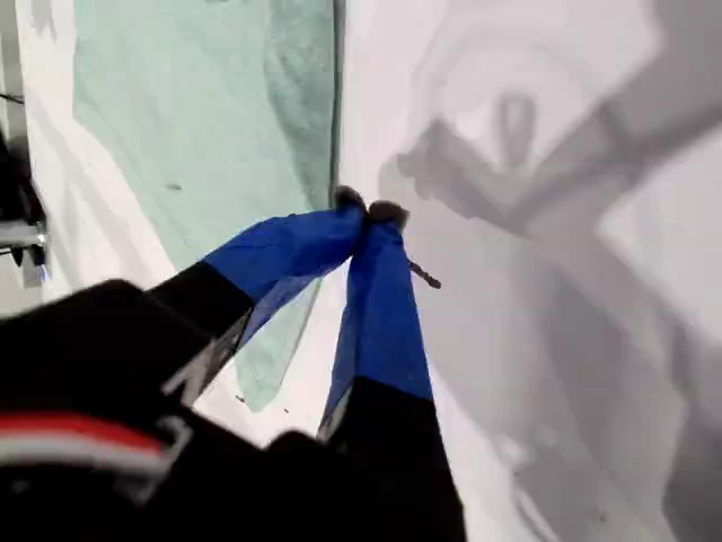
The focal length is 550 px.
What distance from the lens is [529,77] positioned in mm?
130

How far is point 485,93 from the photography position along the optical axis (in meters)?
0.139

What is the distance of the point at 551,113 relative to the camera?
129 millimetres

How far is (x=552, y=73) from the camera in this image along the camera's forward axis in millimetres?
126

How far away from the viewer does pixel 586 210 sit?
0.130 metres

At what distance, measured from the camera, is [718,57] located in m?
0.103

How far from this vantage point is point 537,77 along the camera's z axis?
0.422ft
